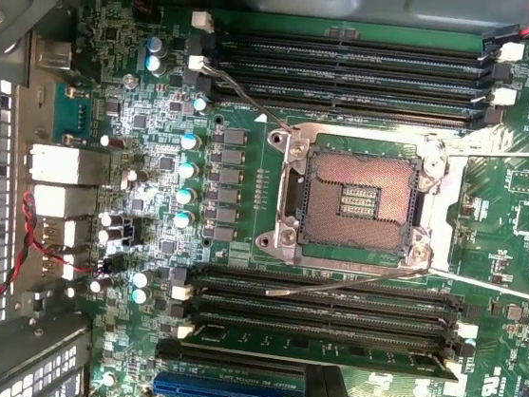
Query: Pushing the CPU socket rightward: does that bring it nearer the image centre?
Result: No
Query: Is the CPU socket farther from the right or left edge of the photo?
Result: Left
